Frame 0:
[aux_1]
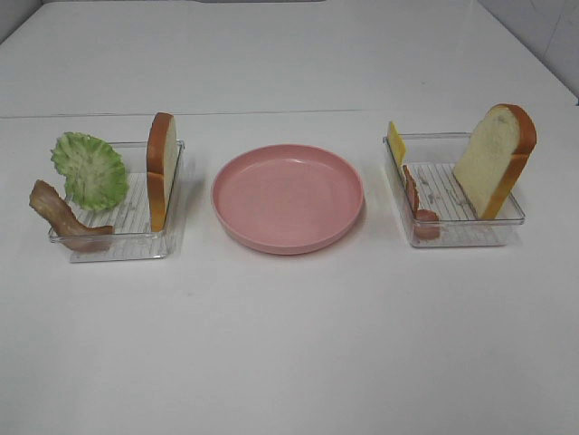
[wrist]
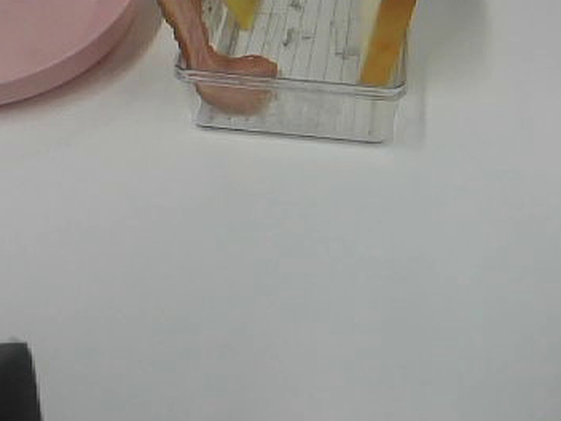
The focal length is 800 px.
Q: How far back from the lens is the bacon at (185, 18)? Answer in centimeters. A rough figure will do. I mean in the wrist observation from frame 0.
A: Around 45 centimetres.
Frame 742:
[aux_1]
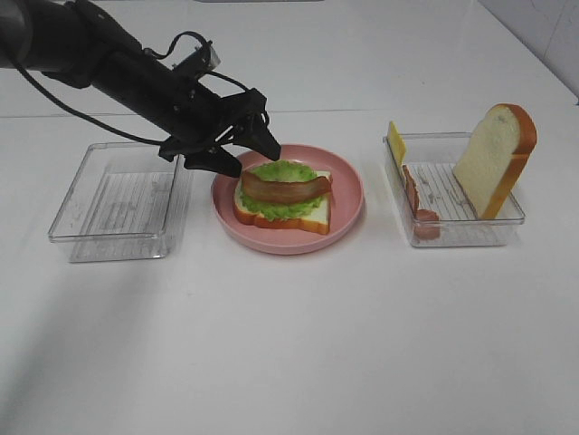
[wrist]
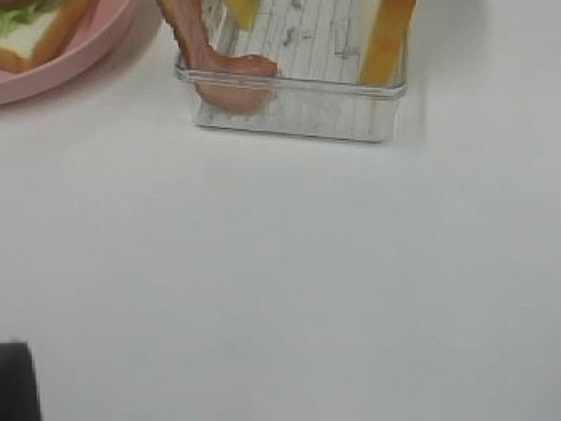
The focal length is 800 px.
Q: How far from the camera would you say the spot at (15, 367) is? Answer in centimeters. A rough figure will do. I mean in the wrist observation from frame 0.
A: Around 11 centimetres.
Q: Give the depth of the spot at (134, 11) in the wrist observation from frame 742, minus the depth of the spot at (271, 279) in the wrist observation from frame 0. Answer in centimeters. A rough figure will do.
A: 11 centimetres.
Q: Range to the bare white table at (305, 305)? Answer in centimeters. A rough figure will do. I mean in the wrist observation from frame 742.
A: Around 41 centimetres.
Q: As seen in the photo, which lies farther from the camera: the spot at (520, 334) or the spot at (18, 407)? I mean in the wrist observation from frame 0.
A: The spot at (520, 334).
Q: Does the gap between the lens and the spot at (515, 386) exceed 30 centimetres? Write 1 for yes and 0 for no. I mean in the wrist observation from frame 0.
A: 1
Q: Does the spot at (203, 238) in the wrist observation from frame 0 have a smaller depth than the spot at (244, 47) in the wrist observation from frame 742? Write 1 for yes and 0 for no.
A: 1
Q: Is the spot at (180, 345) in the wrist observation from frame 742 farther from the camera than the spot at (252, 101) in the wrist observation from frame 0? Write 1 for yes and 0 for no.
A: 0
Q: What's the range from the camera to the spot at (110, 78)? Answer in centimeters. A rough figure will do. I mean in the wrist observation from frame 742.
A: Around 51 centimetres.
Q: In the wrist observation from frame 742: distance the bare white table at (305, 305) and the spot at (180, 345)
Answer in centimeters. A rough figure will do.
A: Around 6 centimetres.
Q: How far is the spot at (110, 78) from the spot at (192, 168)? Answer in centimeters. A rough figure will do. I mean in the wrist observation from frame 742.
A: Around 10 centimetres.
